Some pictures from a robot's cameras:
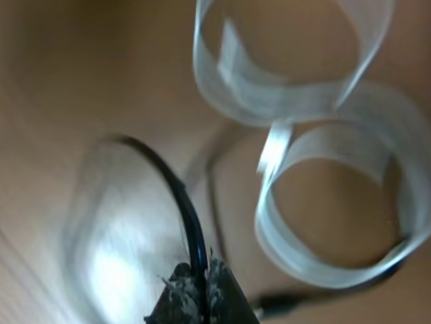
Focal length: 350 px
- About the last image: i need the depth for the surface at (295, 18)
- 21.4 cm
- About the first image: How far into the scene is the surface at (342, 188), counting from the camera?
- 21.2 cm
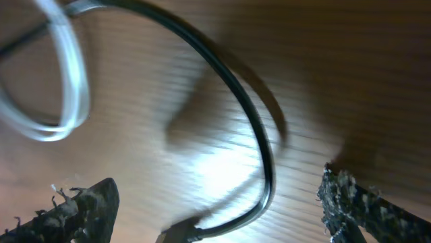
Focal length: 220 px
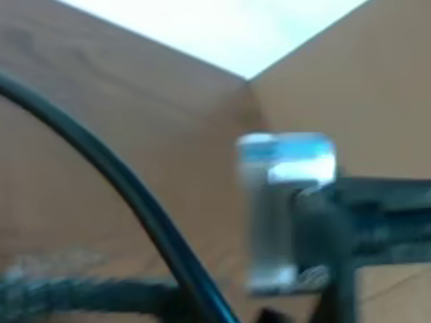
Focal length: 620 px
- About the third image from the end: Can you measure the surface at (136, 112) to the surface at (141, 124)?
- 0.8 cm
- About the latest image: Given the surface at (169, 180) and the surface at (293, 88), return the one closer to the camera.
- the surface at (169, 180)
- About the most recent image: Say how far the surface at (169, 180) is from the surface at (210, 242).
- 8.4 cm
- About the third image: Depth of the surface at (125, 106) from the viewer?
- 72.5 cm
